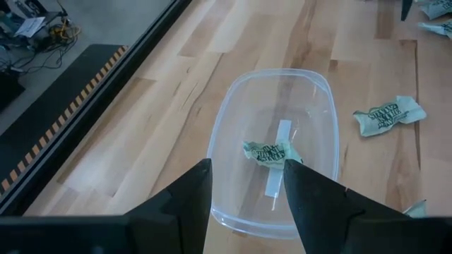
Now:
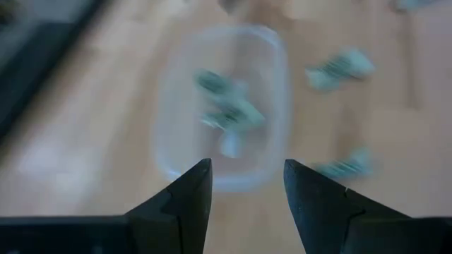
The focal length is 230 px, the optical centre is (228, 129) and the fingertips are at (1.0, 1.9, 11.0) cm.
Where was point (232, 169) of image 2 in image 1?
[275, 213]
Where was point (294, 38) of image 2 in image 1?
[339, 83]
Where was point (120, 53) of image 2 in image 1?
[171, 86]
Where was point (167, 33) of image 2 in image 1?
[217, 70]
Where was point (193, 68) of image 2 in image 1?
[241, 106]
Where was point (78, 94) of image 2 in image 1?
[131, 122]
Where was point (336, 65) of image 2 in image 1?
[383, 110]
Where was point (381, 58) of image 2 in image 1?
[434, 105]
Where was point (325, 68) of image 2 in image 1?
[371, 112]
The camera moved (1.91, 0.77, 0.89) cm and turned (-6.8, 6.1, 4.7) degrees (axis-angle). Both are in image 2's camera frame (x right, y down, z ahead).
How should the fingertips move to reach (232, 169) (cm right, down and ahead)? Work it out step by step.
Same point in image 1: (275, 213)
Lens distortion: small
Without the rotation = (275, 213) rotated by (6.8, -6.1, -4.7) degrees = (254, 179)
Disparity in x = 254 - 232 = 22 px
Pixels from centre = 254 - 228 = 26 px
Depth = (focal length * move right - pixels from centre * move ahead) / disparity = (230 * 1.91 - 26 * 0.89) / 22 = (439.3 - 23.14) / 22 = 416.16 / 22 = 18.9 cm
Right of the camera = (x - centre x) * depth / focal length = (232 - 228) * 18.9 / 230 = 0.3 cm
Down from the camera = (y - centre y) * depth / focal length = (169 - 129) * 18.9 / 230 = 3.3 cm
Offset = (right, down, depth) - fingertips = (0.3, 3.3, 18.9) - (1.0, 1.9, 11.0) = (-0.7, 1.4, 7.9) cm
Between the fingers? no
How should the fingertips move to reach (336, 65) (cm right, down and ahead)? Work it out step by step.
Same point in image 1: (383, 110)
Lens distortion: small, but the shift is too small to rely on once the turn is undone
Depth: about 21.6 cm
Right of the camera: about 10.3 cm
Down from the camera: about -6.1 cm
Offset = (right, down, depth) - fingertips = (10.3, -6.1, 21.6) - (1.0, 1.9, 11.0) = (9.3, -8.0, 10.6) cm
Between the fingers? no
